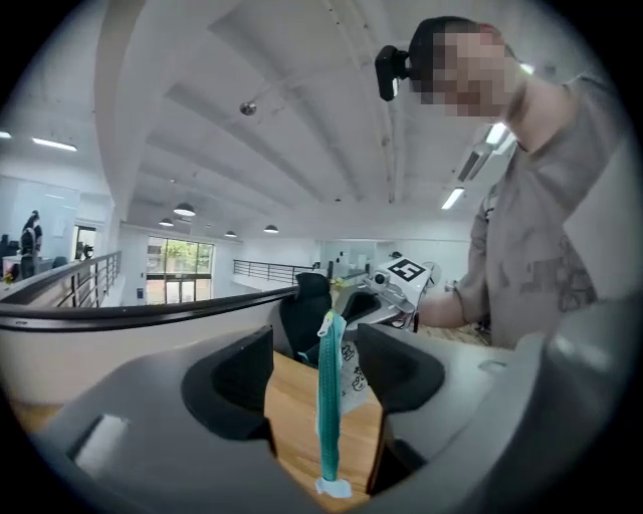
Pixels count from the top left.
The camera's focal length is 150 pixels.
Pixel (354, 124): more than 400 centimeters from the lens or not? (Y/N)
N

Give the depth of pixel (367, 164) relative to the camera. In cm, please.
~342.7 centimeters

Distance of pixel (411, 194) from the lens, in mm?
~4435 millimeters

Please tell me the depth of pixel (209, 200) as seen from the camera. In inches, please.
~197.4 inches

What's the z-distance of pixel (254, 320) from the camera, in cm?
~73.1 centimeters

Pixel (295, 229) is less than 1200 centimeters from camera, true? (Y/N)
Y

